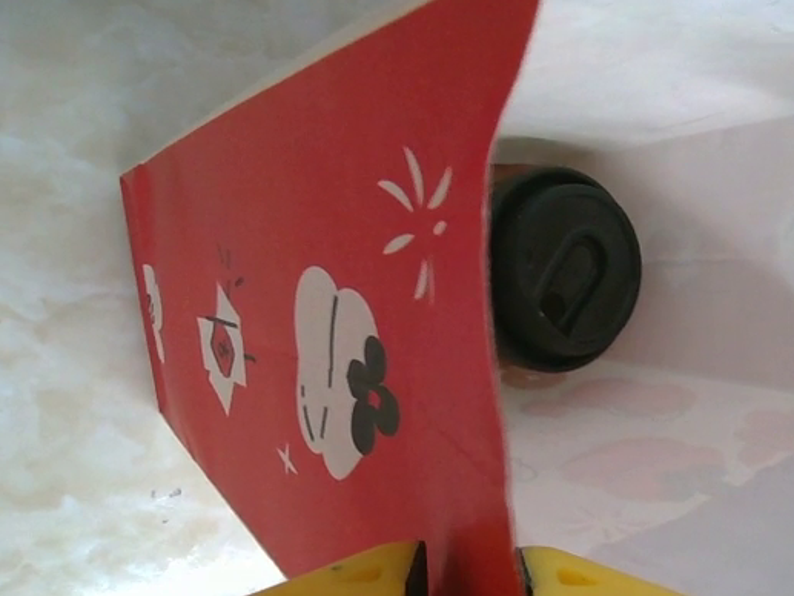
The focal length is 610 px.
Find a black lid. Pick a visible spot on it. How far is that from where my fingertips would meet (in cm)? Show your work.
Where the fingertips would meet: pixel (471, 572), depth ~ 9.4 cm
Black lid: pixel (565, 266), depth ~ 25.4 cm
Forward = object depth - fingertip depth = 25.4 - 9.4 = 16.0 cm
Right of the fingertips ~ 4.1 cm
Down from the fingertips ~ -7.0 cm
Straight-line distance = sqrt(forward**2 + right**2 + down**2) = sqrt(16.0**2 + 4.1**2 + (-7.0)**2) = 17.9 cm
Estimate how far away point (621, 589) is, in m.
0.075
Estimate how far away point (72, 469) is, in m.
0.266
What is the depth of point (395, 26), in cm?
8.3
